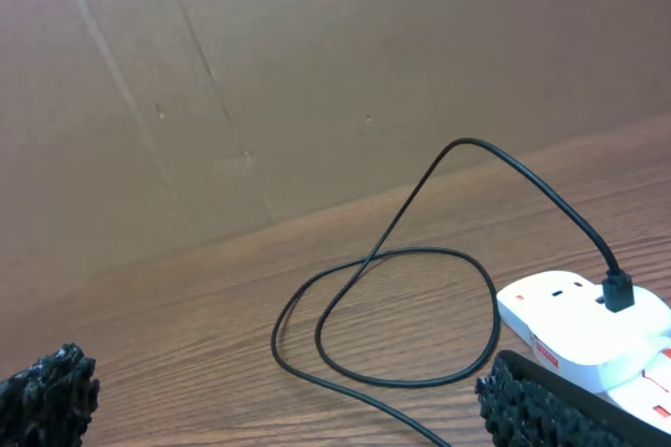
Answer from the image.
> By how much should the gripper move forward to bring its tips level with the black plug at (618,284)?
roughly 4.5 in
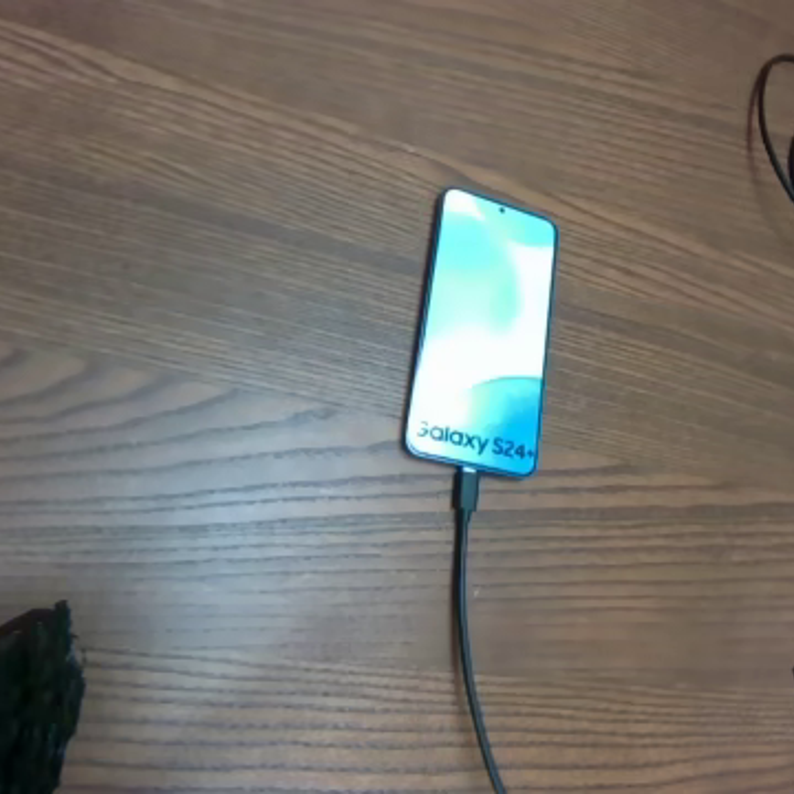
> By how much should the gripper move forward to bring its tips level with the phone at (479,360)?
roughly 11.3 in
